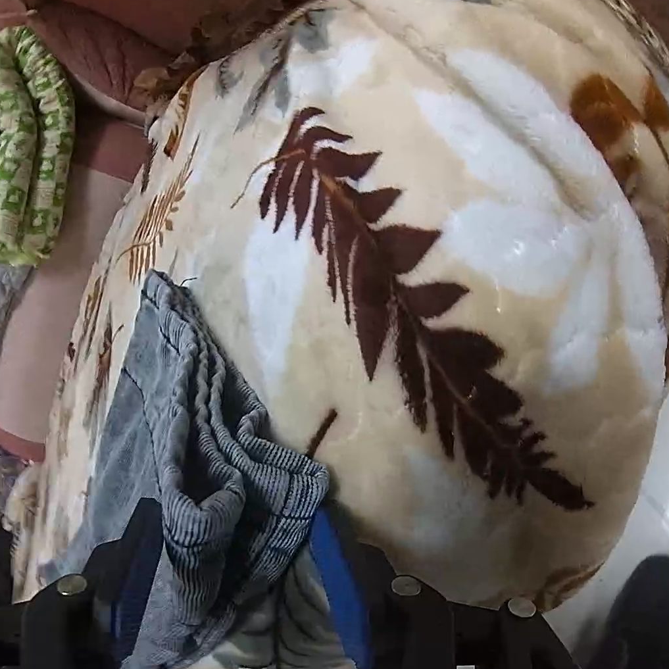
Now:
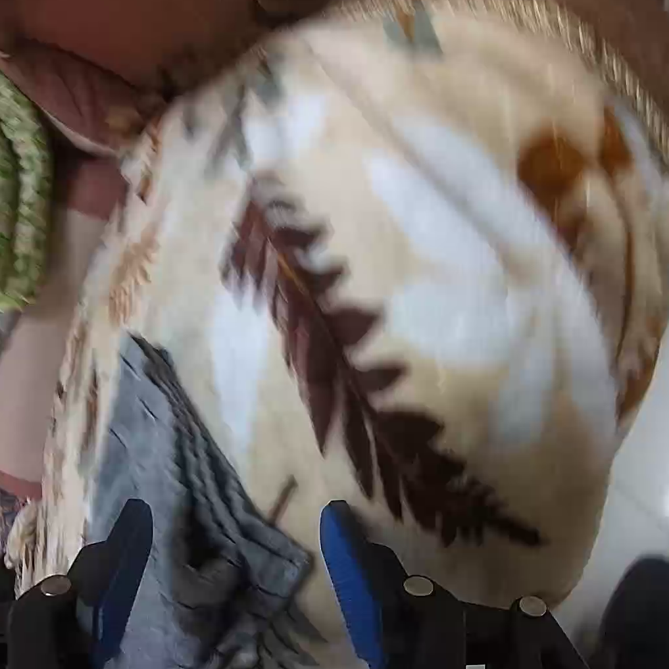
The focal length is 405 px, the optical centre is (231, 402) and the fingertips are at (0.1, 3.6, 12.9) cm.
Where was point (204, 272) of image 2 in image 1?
[238, 208]
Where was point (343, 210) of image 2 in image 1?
[394, 138]
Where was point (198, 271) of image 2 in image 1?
[231, 209]
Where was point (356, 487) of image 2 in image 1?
[408, 415]
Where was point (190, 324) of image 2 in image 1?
[220, 259]
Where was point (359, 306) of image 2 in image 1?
[412, 225]
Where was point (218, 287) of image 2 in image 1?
[254, 220]
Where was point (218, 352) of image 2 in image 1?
[253, 280]
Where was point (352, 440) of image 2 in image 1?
[405, 363]
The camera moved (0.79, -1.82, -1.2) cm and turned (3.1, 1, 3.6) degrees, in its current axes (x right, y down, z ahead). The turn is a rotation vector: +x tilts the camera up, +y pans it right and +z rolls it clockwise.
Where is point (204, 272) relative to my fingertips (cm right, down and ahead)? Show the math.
In image 1: (238, 208)
Lens distortion: too large to triangulate
Estimated depth ≈ 20.1 cm
Right of the camera ≈ -1.4 cm
Down from the camera ≈ -6.7 cm
From the fingertips = (right, down, depth) - fingertips = (-1.4, -6.7, 20.1) - (0.1, 3.6, 12.9) = (-1.5, -10.3, 7.2) cm
Would the fingertips close on that exact spot? no
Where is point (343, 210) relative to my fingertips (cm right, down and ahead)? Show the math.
In image 1: (394, 138)
Lens distortion: too large to triangulate
Estimated depth ≈ 11.7 cm
Right of the camera ≈ 3.6 cm
Down from the camera ≈ -6.2 cm
From the fingertips = (right, down, depth) - fingertips = (3.6, -6.2, 11.7) - (0.1, 3.6, 12.9) = (3.5, -9.8, -1.2) cm
Would the fingertips close on that exact spot? no
